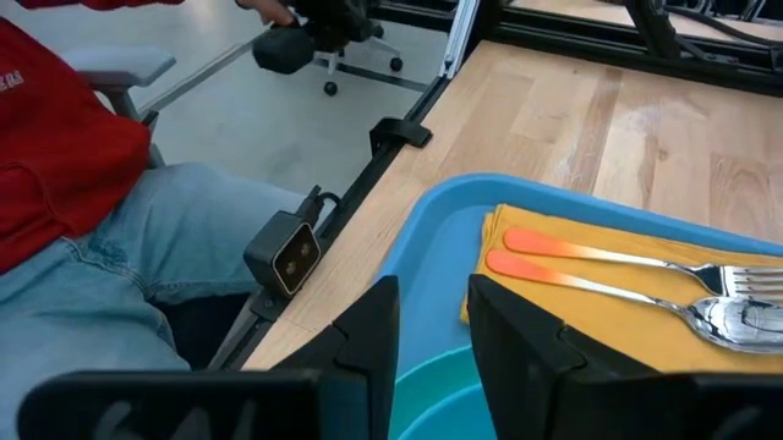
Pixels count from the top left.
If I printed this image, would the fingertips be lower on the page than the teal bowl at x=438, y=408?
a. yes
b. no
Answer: b
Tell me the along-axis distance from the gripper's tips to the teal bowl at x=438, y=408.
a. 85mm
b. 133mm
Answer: a
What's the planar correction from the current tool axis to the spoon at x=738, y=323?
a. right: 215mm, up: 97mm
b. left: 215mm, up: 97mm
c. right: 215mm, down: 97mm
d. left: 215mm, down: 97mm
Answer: c
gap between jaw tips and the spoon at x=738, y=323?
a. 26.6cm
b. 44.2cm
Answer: a
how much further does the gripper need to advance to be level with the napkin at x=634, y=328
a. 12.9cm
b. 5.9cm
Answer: a
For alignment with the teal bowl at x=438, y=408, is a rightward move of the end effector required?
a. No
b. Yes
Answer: b
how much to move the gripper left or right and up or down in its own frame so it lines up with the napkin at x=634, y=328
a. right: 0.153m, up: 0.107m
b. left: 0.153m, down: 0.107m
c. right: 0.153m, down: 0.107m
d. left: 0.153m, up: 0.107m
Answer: c
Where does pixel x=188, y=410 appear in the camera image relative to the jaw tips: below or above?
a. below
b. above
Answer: a
